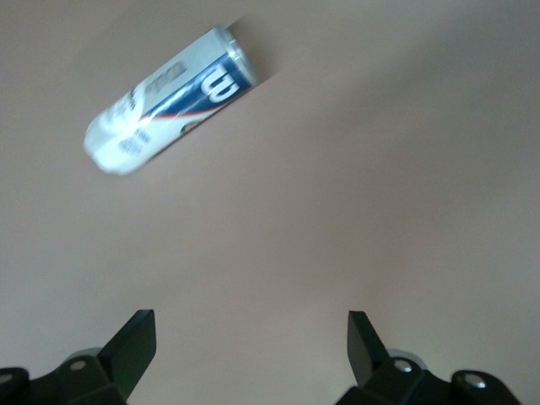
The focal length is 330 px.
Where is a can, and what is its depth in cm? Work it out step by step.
Location: (169, 97)
Endpoints: (148, 77), (186, 132)
Apparent size = √((186 − 148)² + (132 − 77)²) = 67 px
Physical size ≈ 7.2 cm
Distance = focal length × physical size ÷ apparent size = 330 × 7.2 ÷ 67 = 35.5 cm
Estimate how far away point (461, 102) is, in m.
0.41
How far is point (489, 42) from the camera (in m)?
0.38
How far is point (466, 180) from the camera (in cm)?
44.5
